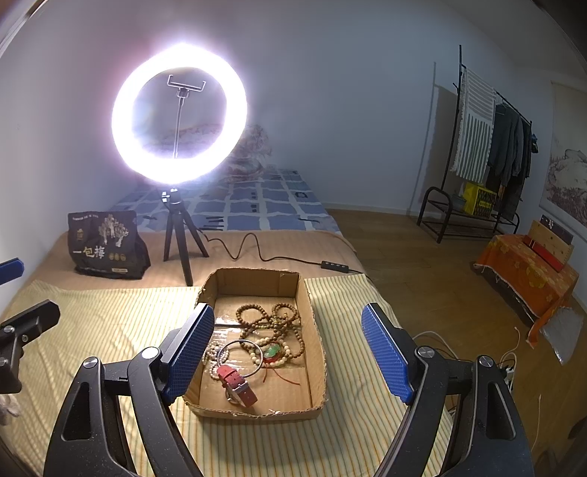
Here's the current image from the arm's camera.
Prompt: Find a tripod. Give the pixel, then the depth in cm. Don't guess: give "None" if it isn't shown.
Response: (180, 235), 43.7 cm

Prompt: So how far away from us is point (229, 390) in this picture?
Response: around 24.5 cm

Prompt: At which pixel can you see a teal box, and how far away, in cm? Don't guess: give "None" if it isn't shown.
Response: None

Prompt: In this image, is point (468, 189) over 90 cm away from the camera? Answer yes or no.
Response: yes

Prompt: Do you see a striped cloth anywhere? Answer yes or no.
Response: yes

